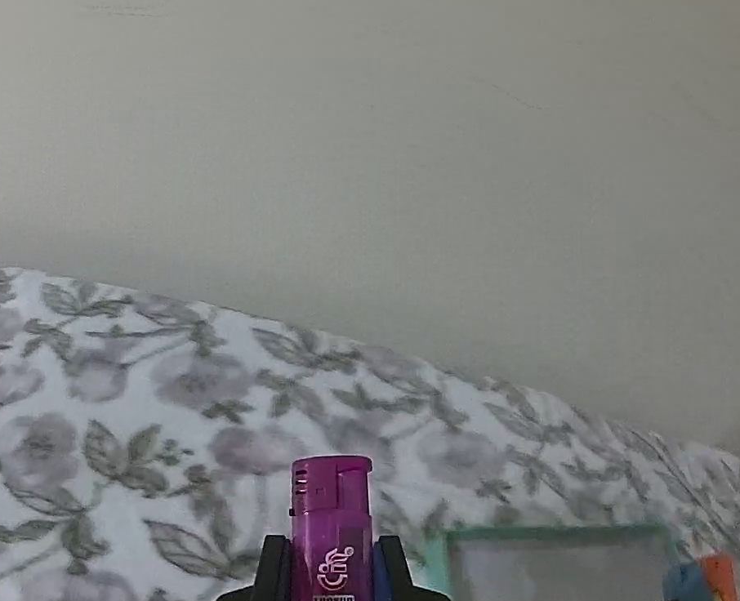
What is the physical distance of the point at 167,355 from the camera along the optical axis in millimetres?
374

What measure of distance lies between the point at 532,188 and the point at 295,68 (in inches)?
8.19

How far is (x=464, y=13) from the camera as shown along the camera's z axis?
0.330 meters

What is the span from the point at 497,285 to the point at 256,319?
8.52 inches

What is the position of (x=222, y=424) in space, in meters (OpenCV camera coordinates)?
(-0.106, 0.087, 0.340)

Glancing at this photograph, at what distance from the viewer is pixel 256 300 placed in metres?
0.458

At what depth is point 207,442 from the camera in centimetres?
32.3

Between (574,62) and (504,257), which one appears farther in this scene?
(504,257)

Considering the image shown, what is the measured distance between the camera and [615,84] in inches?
13.62

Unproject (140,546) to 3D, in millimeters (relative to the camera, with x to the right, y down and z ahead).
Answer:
(-137, 141, 248)

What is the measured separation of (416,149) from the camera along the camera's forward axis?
387 millimetres

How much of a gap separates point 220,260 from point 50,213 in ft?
0.594

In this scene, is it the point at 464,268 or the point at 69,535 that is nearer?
the point at 69,535

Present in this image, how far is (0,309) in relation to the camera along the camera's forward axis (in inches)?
14.41

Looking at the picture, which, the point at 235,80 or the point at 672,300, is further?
the point at 672,300

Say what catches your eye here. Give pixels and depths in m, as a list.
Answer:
- toy (717,581): 0.132 m
- tray (558,536): 0.319 m
- purple lighter (333,598): 0.095 m

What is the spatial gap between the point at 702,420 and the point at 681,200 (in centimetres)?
29.3

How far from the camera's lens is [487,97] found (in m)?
0.363
